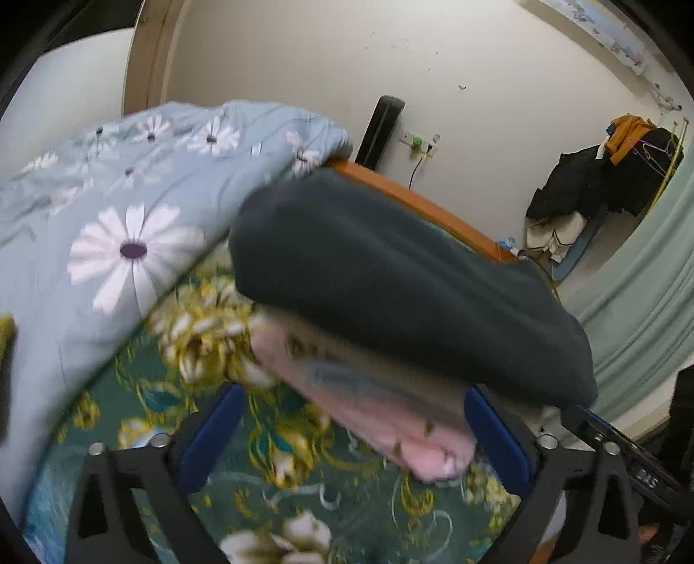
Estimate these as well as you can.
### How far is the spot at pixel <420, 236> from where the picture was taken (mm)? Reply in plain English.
Close to 233 millimetres.

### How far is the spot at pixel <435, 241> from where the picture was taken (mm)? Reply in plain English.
Close to 237 millimetres.

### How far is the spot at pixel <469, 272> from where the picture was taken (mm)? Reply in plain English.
Close to 229 millimetres.

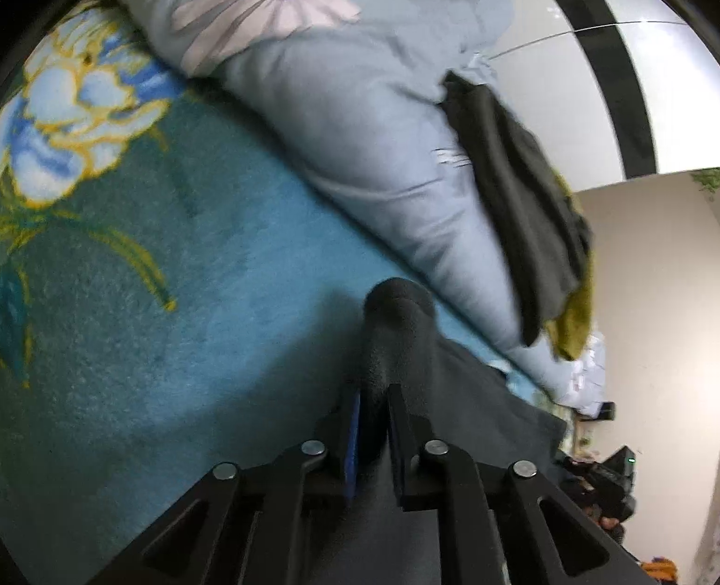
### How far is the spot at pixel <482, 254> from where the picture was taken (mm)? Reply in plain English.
Close to 277 millimetres.

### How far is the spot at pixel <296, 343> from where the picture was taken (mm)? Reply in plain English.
Close to 164 millimetres.

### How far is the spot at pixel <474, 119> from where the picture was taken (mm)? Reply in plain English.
Close to 297 millimetres.

